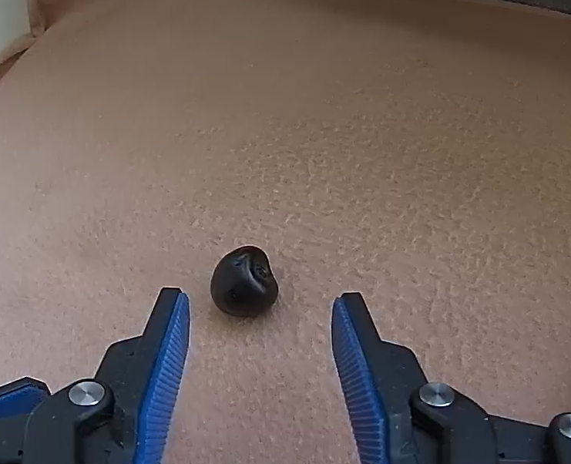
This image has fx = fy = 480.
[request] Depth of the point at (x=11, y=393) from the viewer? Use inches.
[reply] Roughly 5.5 inches.
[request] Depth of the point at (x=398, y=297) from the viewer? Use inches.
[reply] Roughly 6.2 inches.
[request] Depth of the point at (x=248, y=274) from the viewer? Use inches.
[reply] Roughly 6.2 inches.
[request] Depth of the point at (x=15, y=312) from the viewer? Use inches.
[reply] Roughly 7.6 inches.
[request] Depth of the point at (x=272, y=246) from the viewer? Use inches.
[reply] Roughly 7.1 inches.
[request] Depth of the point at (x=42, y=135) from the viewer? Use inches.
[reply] Roughly 10.1 inches.
